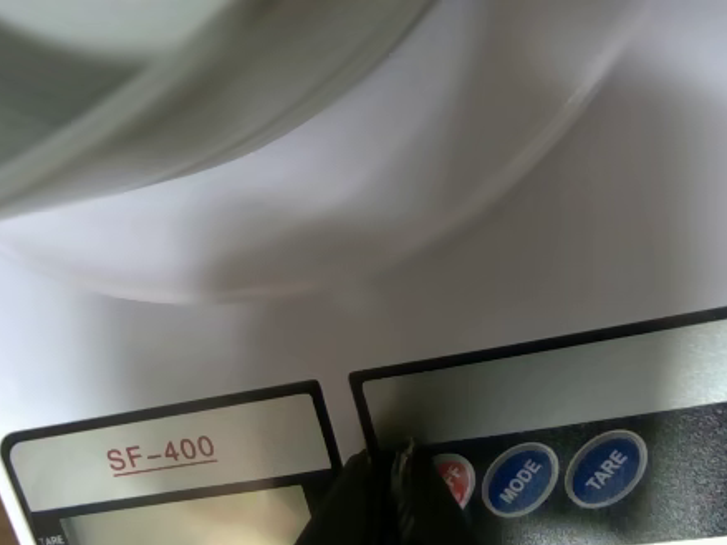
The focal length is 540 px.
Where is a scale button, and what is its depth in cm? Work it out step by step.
Location: (608, 466)
Endpoints: (574, 501), (639, 437)
Span in pixels = √((639 − 574)² + (501 − 437)²) = 91 px
True span ≈ 1.5 cm
Depth = focal length × true span ÷ span in pixels = 540 × 1.5 ÷ 91 = 8.9 cm
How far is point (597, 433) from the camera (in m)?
0.088
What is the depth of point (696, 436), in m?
0.086
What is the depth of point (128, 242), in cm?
9.0
